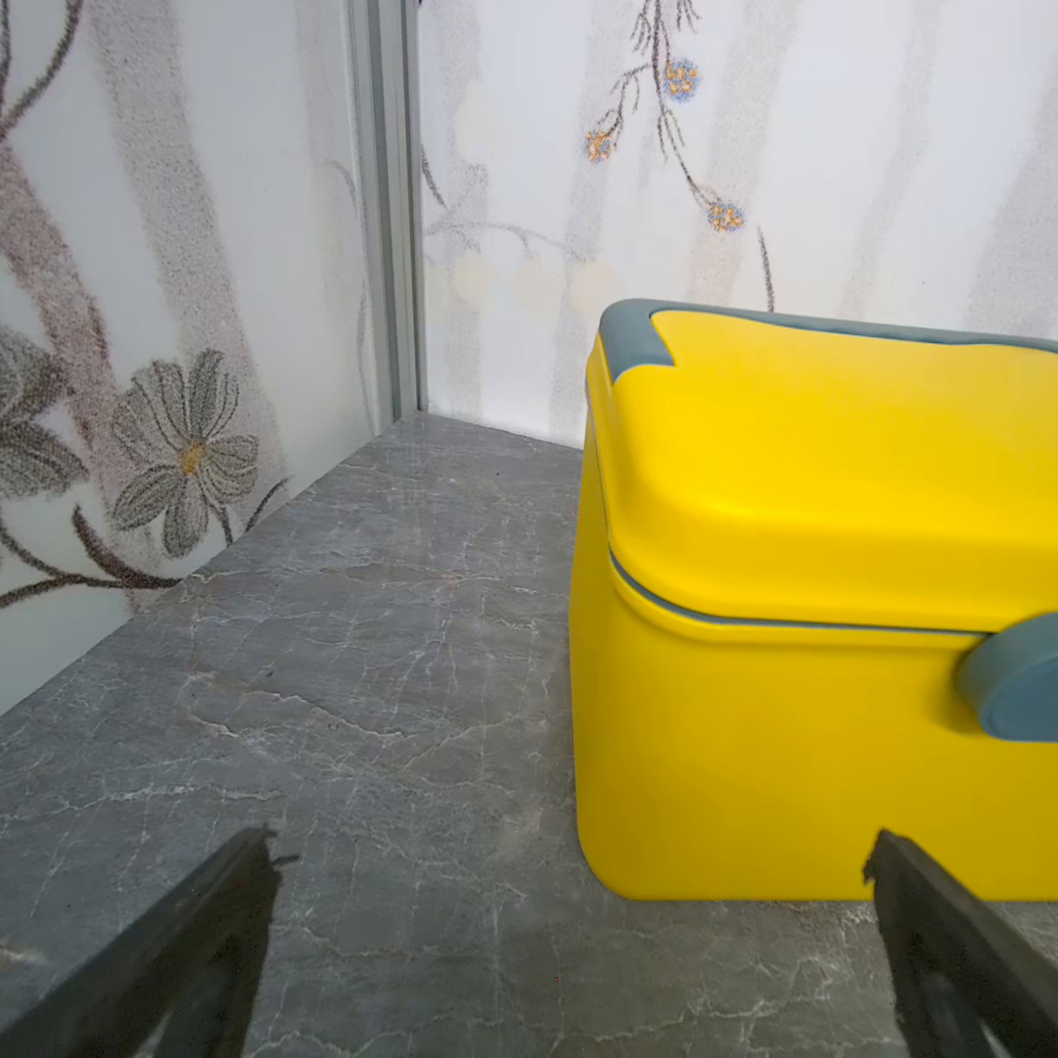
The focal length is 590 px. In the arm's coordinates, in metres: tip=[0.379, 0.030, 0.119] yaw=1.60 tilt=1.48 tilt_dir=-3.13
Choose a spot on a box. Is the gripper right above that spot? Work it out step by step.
Box: pixel (965, 600)
Going straight down, the gripper lands: below the picture
Gap right in the picture ≈ 0.082 m
Gap up in the picture ≈ 0.044 m
Picture right, in the arm's axes = (cos(yaw), sin(yaw)) = (cos(1.60), sin(1.60)) = (-0.029, 1.000)
Picture up, in the arm's axes = (-sin(yaw), cos(yaw)) = (-1.000, -0.029)
Move = gap right · picture right + gap up · picture up = 0.082 · (-0.029, 1.000) + 0.044 · (-1.000, -0.029) = (-0.046, 0.081) m
New position = tip + move = (0.379, 0.030) + (-0.046, 0.081) = (0.333, 0.111) m
Length of the move = √((-0.046)² + 0.081²) = 0.093 m
Lined up (within 0.02 m)? 0.093 ≥ 0.02, so no
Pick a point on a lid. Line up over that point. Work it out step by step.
Lid: pixel (842, 472)
Going straight down, the gripper lands: below the picture
Gap right in the picture ≈ 0.057 m
Gap up in the picture ≈ 0.062 m
Picture right, in the arm's axes = (cos(yaw), sin(yaw)) = (cos(1.60), sin(1.60)) = (-0.029, 1.000)
Picture up, in the arm's axes = (-sin(yaw), cos(yaw)) = (-1.000, -0.029)
Move = gap right · picture right + gap up · picture up = 0.057 · (-0.029, 1.000) + 0.062 · (-1.000, -0.029) = (-0.064, 0.055) m
New position = tip + move = (0.379, 0.030) + (-0.064, 0.055) = (0.315, 0.085) m
Length of the move = √((-0.064)² + 0.055²) = 0.084 m
Lined up already (within 0.02 m)? 0.084 ≥ 0.02, so no
